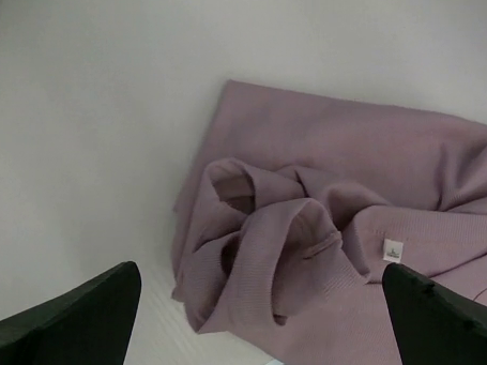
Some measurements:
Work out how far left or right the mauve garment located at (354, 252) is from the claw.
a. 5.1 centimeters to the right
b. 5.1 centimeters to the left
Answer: a.
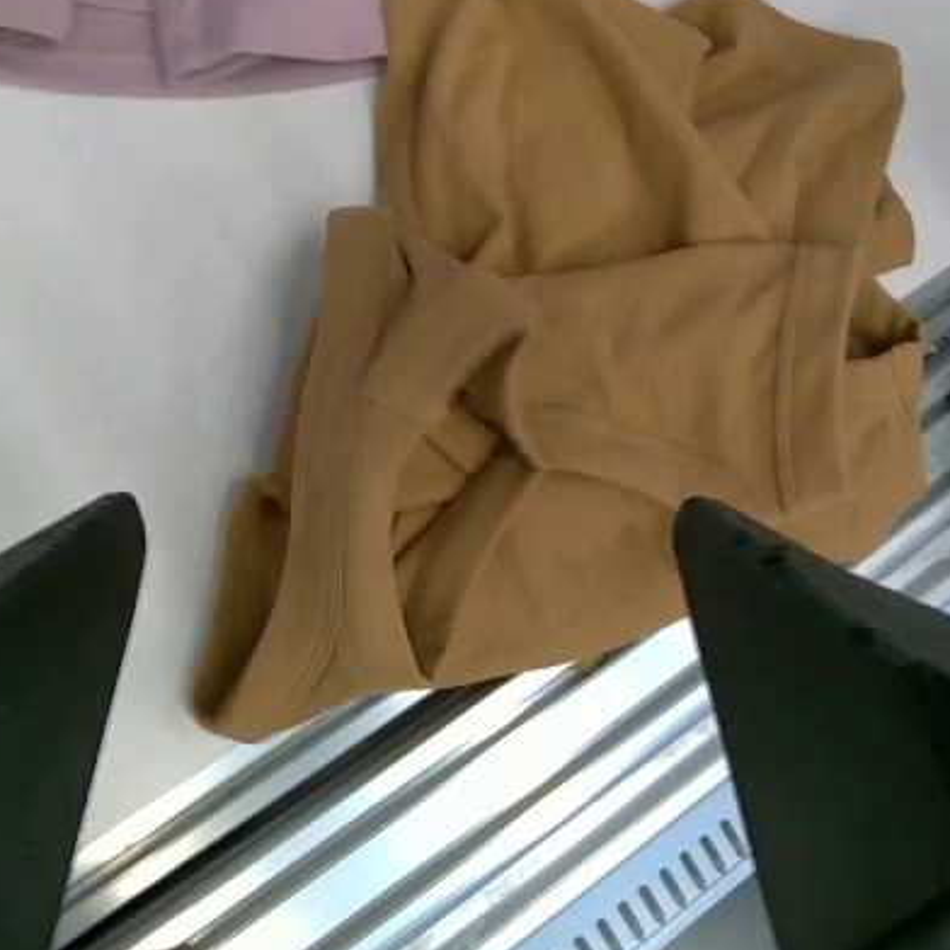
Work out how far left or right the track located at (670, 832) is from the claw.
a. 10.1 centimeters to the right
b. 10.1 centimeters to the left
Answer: a.
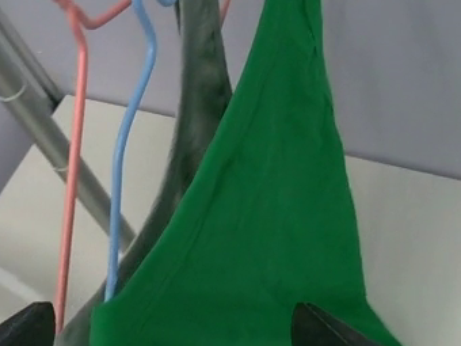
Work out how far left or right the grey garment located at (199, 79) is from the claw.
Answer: 1.6 centimeters to the right.
